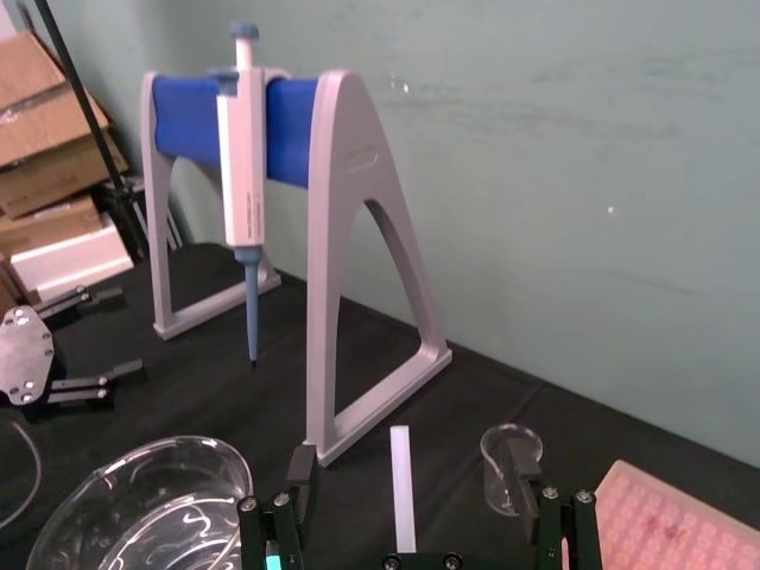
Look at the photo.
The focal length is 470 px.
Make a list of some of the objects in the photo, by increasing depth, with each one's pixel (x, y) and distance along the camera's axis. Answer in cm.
1. clear glass bowl: [170, 504], 25.2 cm
2. white and blue pipette: [241, 95], 30.4 cm
3. small clear beaker: [493, 443], 31.4 cm
4. black metal pole: [50, 23], 84.1 cm
5. cardboard box: [49, 153], 143.4 cm
6. cardboard box: [68, 220], 146.7 cm
7. cardboard box: [7, 302], 161.6 cm

